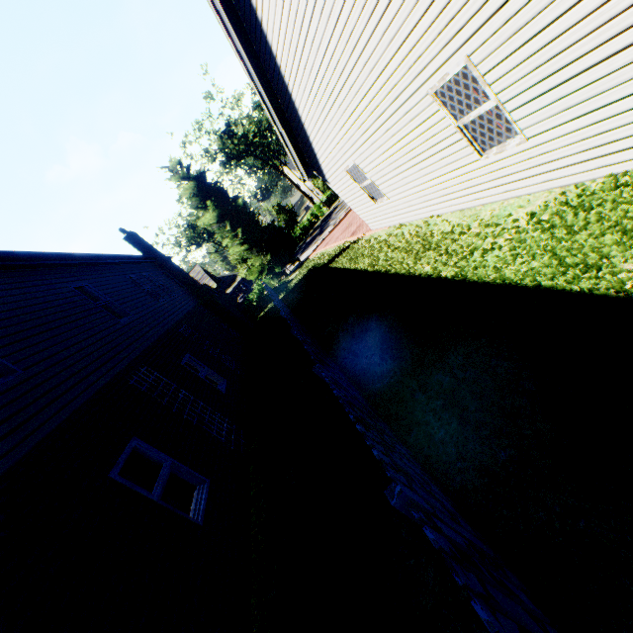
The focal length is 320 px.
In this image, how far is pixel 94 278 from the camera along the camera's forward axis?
1000 centimetres

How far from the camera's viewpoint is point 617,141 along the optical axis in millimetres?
4043

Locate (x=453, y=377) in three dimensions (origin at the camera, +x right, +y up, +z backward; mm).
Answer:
(1779, -790, -4109)

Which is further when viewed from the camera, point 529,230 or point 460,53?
point 529,230

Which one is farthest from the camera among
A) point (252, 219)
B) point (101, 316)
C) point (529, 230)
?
point (252, 219)

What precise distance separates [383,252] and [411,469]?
7548mm

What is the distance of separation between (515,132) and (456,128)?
3.13 ft

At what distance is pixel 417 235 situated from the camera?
337 inches

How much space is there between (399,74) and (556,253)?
4072 mm

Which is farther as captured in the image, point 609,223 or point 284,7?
point 284,7

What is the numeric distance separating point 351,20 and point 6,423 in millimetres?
7940

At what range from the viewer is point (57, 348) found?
5.97m

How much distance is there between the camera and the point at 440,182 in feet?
23.8

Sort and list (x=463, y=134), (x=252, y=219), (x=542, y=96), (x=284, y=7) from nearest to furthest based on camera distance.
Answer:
(x=542, y=96), (x=463, y=134), (x=284, y=7), (x=252, y=219)

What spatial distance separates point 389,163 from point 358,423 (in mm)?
7190

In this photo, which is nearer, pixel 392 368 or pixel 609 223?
pixel 609 223

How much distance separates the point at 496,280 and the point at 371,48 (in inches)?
179

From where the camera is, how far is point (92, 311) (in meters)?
8.14

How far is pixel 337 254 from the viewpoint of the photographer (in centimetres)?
1553

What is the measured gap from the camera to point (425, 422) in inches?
163

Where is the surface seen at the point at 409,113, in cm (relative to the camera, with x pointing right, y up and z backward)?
(182, 395, -616)

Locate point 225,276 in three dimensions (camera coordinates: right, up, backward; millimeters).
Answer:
(-16305, 7139, -56406)

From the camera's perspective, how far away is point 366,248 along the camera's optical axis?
11367 mm
